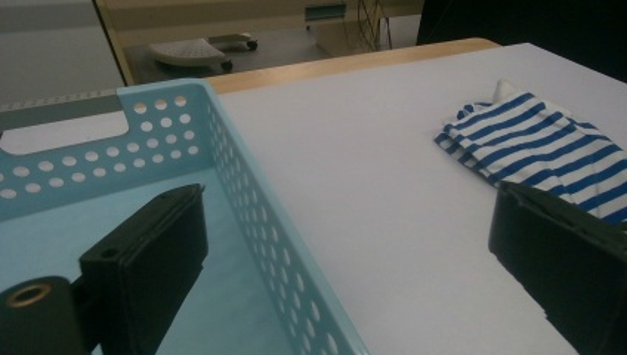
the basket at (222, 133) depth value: 22.6 cm
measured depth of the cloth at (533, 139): 32.5 cm
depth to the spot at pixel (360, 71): 47.3 cm
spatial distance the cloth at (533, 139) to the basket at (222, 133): 30.5 cm
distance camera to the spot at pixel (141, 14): 117.8 cm
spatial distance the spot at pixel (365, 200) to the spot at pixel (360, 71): 26.2 cm
